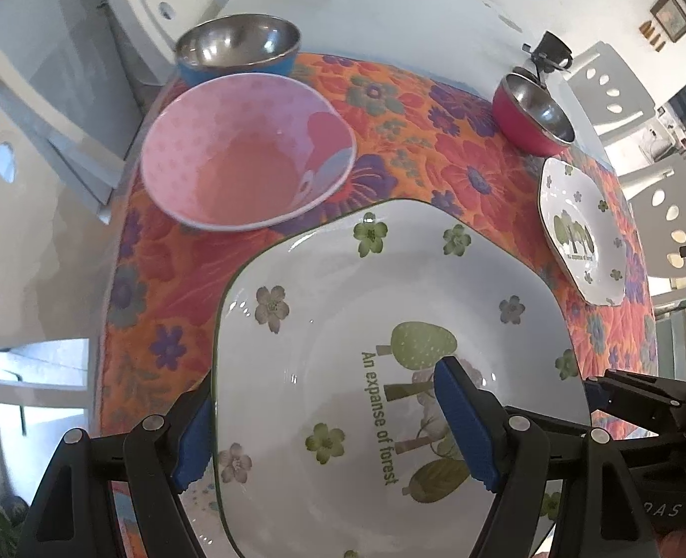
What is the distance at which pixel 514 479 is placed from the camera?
52 mm

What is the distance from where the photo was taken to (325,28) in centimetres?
32.1

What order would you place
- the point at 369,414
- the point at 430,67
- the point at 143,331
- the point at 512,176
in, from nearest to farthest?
the point at 369,414, the point at 143,331, the point at 512,176, the point at 430,67

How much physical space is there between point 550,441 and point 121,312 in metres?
0.239

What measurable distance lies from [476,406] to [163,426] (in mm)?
91

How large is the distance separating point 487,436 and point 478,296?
0.078 metres

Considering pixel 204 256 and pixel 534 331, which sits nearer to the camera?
pixel 534 331

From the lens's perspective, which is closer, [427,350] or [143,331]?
[427,350]

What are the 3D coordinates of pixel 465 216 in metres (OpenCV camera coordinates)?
(0.108, -0.055, 0.254)

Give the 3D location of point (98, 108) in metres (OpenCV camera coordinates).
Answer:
(-0.788, -0.553, 0.640)

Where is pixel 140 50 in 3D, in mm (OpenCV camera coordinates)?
(-256, -291, 243)

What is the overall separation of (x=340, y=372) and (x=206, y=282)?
121mm

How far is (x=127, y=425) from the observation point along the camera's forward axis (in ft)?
0.501

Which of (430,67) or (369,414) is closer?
(369,414)

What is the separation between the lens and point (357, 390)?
0.395ft

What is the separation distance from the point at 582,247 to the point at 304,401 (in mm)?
365

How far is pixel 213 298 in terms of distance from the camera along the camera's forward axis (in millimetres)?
191

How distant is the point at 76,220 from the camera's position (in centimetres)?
28.3

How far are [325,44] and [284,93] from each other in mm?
198

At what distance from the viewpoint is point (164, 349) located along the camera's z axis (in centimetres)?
17.5

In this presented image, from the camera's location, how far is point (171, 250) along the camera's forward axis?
0.192 m

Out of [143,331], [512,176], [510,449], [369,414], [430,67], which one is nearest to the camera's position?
[510,449]

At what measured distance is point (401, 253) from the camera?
0.416 ft
